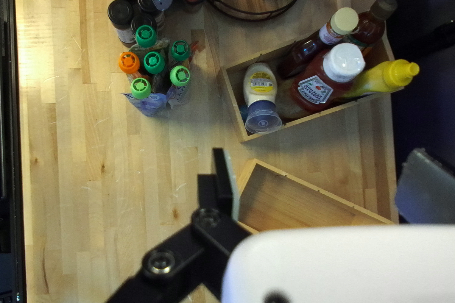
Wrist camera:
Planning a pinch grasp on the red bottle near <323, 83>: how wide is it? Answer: 7.1 centimetres wide.
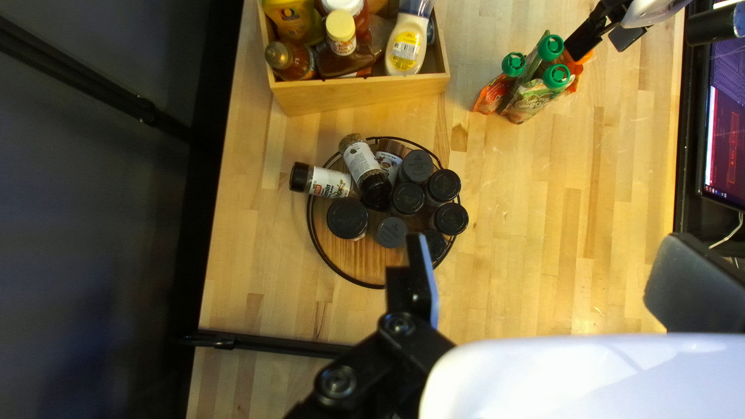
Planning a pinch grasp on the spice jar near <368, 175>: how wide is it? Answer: 4.1 centimetres wide.
